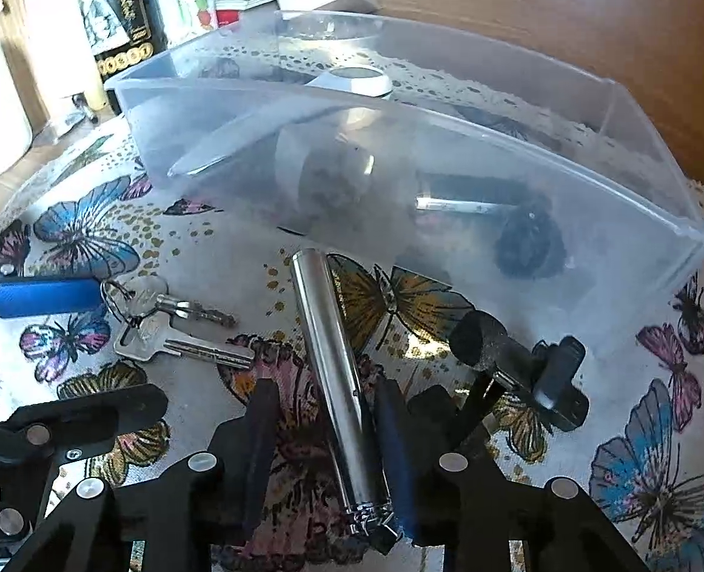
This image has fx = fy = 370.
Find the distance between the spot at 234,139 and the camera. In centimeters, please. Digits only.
13.6

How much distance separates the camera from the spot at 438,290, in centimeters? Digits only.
14.9

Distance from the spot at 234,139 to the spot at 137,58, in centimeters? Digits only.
22.0

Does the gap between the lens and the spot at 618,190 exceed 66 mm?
yes

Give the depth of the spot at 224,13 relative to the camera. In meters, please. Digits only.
0.251

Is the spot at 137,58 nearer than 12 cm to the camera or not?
no

